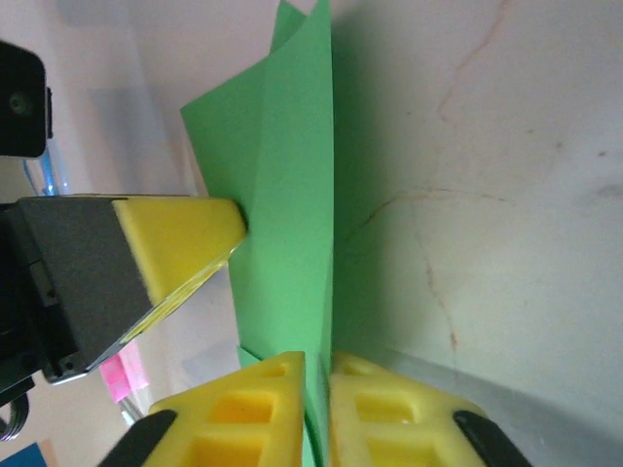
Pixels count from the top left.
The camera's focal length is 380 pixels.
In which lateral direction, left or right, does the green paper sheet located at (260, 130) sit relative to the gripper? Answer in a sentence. For alignment with the green paper sheet located at (260, 130), the direction of travel is left.
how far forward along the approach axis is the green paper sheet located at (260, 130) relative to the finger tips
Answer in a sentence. The along-axis distance from the fingertips to the green paper sheet located at (260, 130) works out to 0.045 m.
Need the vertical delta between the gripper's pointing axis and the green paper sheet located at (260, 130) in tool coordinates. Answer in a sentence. In the gripper frame, the vertical correction needed to align with the green paper sheet located at (260, 130) is 0.049 m up.
